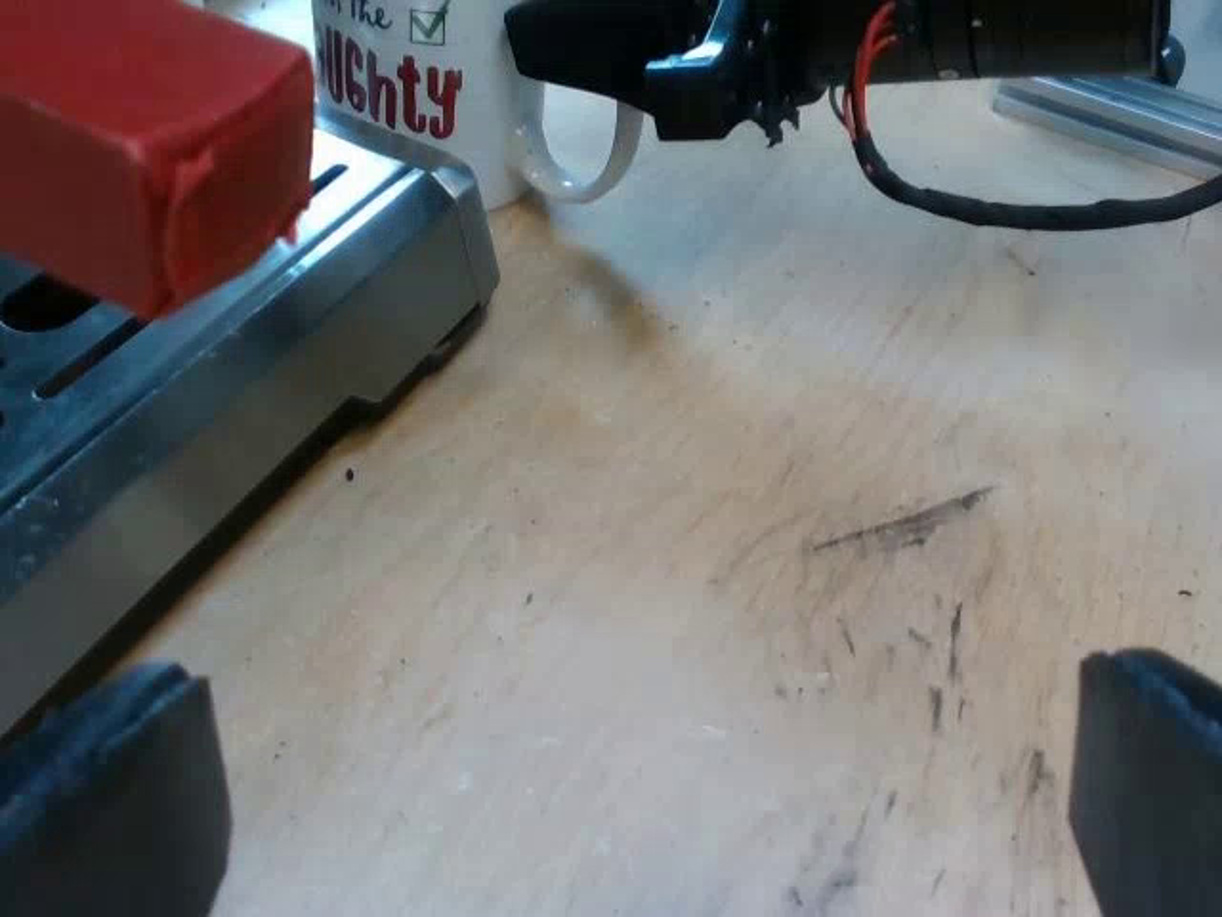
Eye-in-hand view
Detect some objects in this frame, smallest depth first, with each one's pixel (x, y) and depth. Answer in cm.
- red block: [151, 149]; 7.9 cm
- metal drip tray: [132, 451]; 24.9 cm

